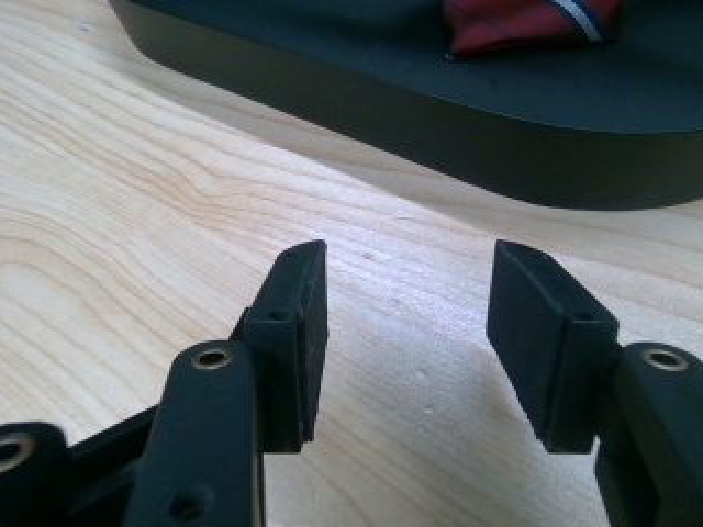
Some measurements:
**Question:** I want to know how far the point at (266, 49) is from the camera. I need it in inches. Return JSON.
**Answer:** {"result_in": 5.9}

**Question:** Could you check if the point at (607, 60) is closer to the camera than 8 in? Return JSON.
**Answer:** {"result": true}

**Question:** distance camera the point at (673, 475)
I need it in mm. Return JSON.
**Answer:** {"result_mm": 51}

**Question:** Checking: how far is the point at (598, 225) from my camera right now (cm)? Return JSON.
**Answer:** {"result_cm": 13.1}

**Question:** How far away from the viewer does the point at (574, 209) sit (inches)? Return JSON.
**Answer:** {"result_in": 5.3}

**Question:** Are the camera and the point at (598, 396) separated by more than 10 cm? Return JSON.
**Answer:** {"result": false}

